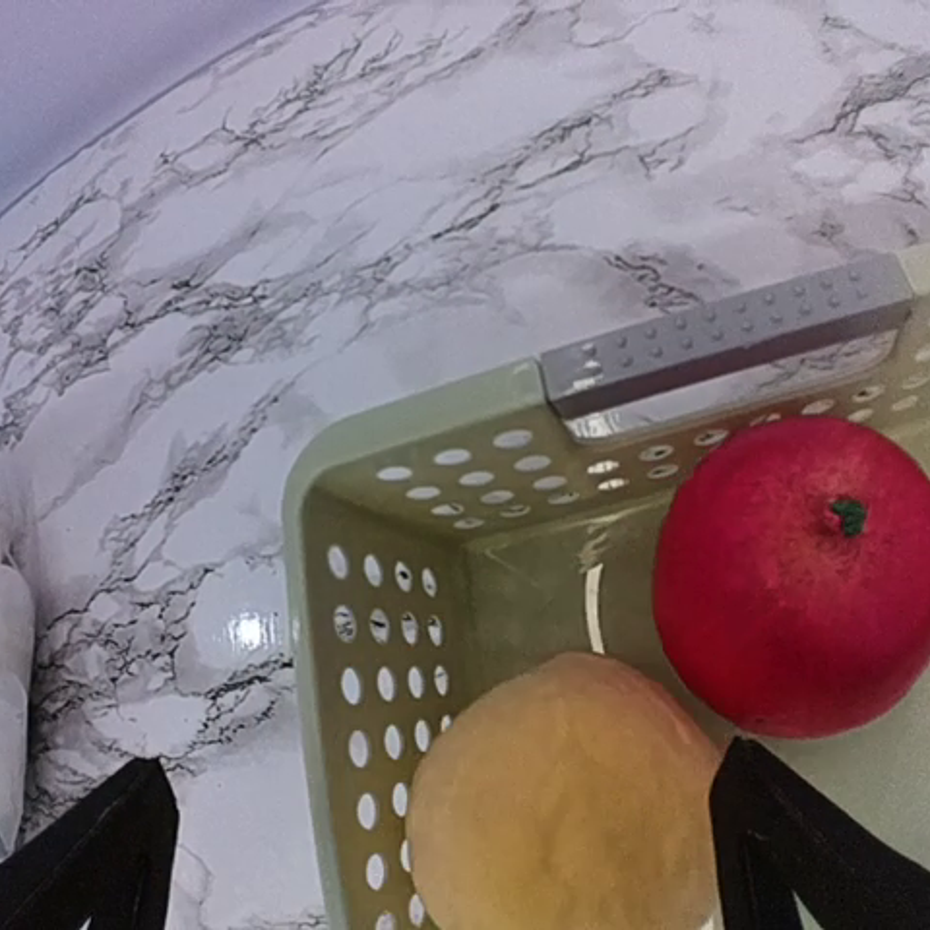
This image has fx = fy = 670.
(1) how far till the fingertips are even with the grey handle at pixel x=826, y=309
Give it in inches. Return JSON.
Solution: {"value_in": 2.0}
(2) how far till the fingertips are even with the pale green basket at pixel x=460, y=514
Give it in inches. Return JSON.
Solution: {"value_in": 4.0}
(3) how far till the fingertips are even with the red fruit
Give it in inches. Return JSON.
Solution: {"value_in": 1.3}
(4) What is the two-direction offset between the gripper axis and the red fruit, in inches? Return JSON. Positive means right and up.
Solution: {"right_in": 2.8, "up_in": 0.8}
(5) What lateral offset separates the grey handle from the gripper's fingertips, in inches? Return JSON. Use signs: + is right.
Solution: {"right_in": 2.9}
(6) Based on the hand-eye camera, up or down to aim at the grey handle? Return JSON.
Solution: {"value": "up"}
